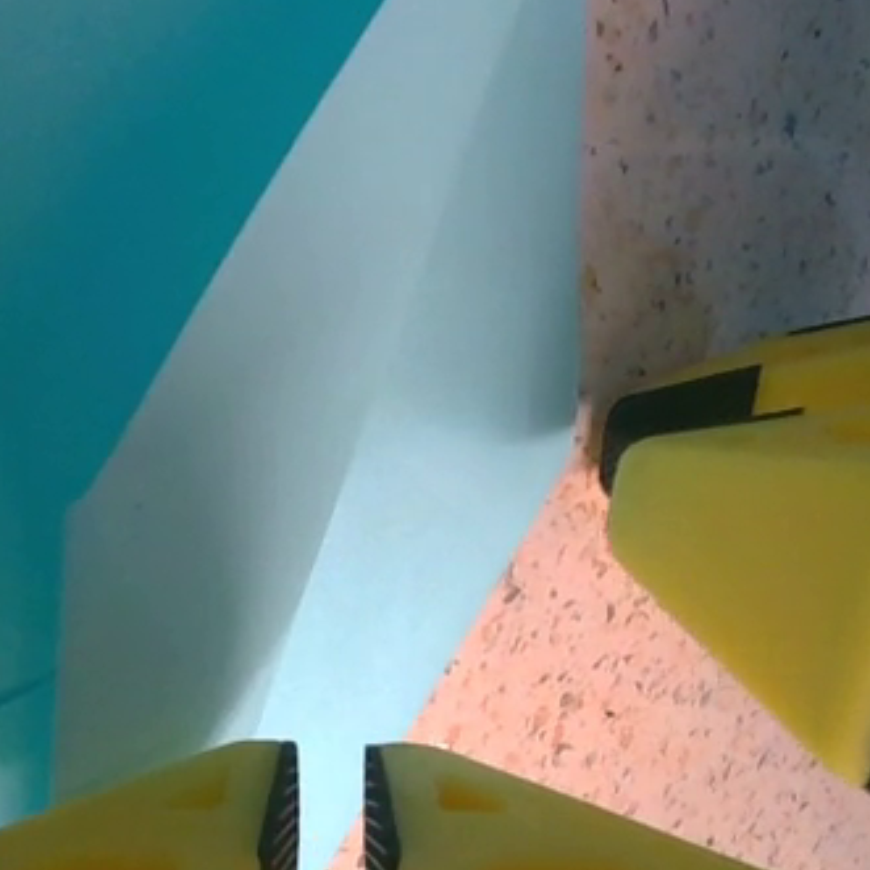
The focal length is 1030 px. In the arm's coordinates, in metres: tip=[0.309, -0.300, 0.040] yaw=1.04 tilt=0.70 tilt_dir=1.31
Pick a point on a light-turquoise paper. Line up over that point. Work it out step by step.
Light-turquoise paper: at (187, 85)
Spot straight below the gripper: (174, 663)
Error right in the picture ≈ 0.006 m
Error up in the picture ≈ 0.061 m
Picture right, in the arm's axes = (cos(yaw), sin(yaw)) = (cos(1.04), sin(1.04)) = (0.506, 0.862)
Picture up, in the arm's axes = (-sin(yaw), cos(yaw)) = (-0.862, 0.506)
Move = error right * picture right + error up * picture up = 0.006 * (0.506, 0.862) + 0.061 * (-0.862, 0.506) = (-0.050, 0.036) m
New position = tip + move = (0.309, -0.300) + (-0.050, 0.036) = (0.259, -0.264) m
Length of the move = sqrt((-0.050)^2 + 0.036^2) = 0.062 m
Lined up already (within 0.02 m)? 0.062 >= 0.02, so no
